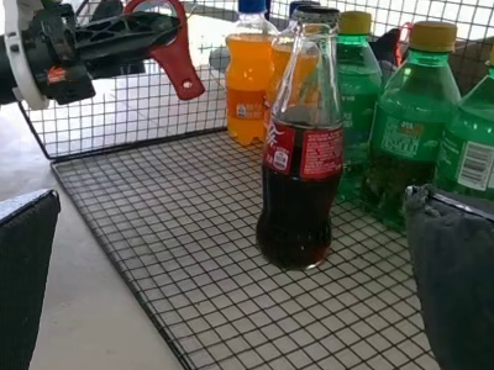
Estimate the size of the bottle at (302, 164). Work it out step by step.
Actual size: about 18.4 cm
Edge pixels: (287, 269), (326, 9)
Size in pixels = sqrt((326 - 287)^2 + (269 - 9)^2) = 263 px
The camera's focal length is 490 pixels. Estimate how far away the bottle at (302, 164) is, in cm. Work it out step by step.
Depth = focal length * actual size / size in pixels = 490 * 18.4 / 263 = 34.3 cm
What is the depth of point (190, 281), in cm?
35.1
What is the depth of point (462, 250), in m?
0.078
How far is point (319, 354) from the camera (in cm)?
29.0
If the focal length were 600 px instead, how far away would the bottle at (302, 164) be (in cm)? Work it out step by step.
Depth = focal length * actual size / size in pixels = 600 * 18.4 / 263 = 42.0 cm
